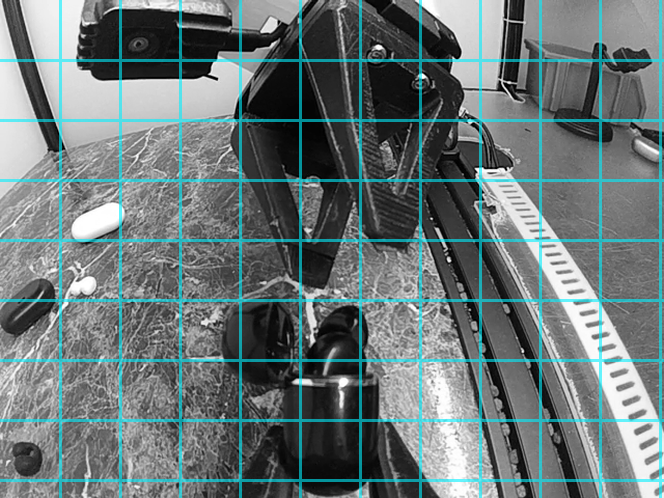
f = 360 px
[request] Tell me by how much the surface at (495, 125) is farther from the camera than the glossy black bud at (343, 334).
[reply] From the viewpoint, the surface at (495, 125) is farther than the glossy black bud at (343, 334) by approximately 39.4 cm.
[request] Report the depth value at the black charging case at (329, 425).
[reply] Relative to the camera, the black charging case at (329, 425) sits at a depth of 6.6 cm.
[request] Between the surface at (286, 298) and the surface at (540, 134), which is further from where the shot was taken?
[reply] Between the surface at (286, 298) and the surface at (540, 134), the one that lies farther from the camera is the surface at (540, 134).
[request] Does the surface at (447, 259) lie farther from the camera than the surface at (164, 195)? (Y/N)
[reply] N.
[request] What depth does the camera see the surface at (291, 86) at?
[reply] The camera is separated from the surface at (291, 86) by 13.8 cm.
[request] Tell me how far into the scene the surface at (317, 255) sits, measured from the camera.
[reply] In camera coordinates, the surface at (317, 255) has a depth of 14.1 cm.
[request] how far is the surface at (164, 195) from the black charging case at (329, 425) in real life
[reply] The distance of the black charging case at (329, 425) from the surface at (164, 195) is about 39.0 cm.
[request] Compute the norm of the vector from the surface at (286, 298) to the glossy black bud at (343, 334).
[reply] A string stretched from the surface at (286, 298) to the glossy black bud at (343, 334) would measure 17.8 cm.
